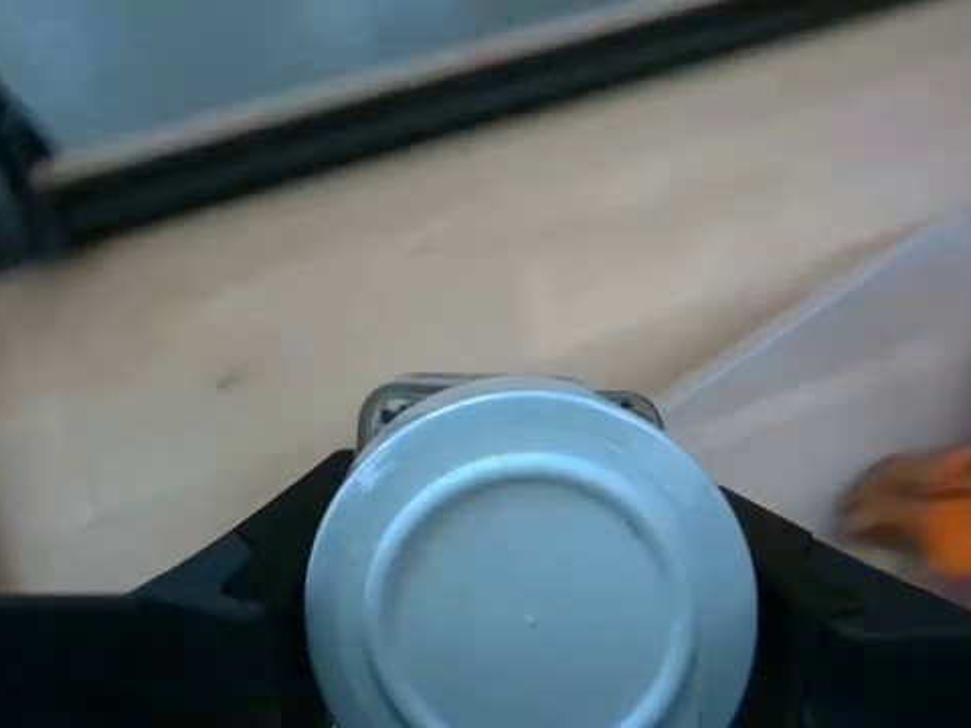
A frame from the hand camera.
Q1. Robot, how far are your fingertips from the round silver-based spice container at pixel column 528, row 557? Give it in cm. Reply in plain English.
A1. The round silver-based spice container at pixel column 528, row 557 sits 4.5 centimetres from the gripper's fingertips.

